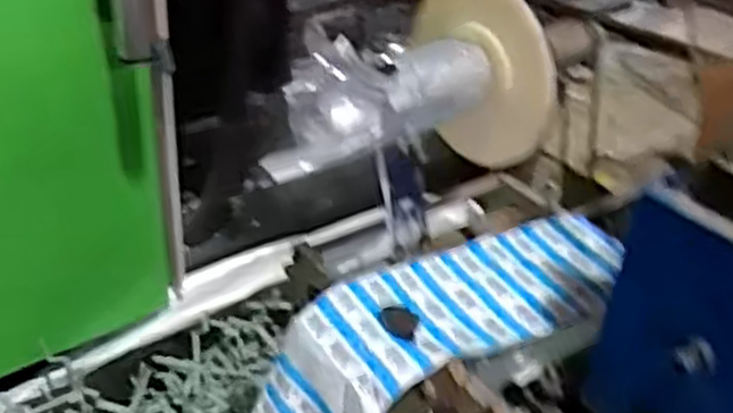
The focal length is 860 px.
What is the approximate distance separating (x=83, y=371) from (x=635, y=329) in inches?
28.35

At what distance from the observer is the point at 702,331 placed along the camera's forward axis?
0.46 metres

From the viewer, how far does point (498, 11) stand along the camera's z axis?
615 millimetres

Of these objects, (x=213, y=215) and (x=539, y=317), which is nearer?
(x=539, y=317)

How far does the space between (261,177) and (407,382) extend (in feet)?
2.63

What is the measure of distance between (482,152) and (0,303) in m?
0.73

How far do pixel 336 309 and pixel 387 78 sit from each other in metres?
0.17

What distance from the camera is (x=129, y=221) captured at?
3.520 feet

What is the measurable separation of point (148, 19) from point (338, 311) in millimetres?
416

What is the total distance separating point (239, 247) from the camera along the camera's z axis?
3.820 feet

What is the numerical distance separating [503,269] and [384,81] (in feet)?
0.60

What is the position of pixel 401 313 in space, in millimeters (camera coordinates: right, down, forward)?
(24, 74, 595)

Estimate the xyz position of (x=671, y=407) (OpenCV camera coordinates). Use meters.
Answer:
(0.168, 0.111, 0.479)

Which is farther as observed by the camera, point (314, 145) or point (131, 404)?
point (131, 404)

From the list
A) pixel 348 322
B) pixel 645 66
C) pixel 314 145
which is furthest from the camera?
pixel 645 66

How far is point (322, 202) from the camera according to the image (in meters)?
1.25

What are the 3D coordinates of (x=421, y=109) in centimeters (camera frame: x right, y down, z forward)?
(3.6, -6.4, 57.7)

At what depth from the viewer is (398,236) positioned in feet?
2.22

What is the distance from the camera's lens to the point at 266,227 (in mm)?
1232

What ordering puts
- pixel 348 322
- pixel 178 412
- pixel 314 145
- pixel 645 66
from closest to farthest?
pixel 314 145 < pixel 348 322 < pixel 178 412 < pixel 645 66

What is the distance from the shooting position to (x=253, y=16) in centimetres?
128.0

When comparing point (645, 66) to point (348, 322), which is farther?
point (645, 66)

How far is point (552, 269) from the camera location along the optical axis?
0.67 metres
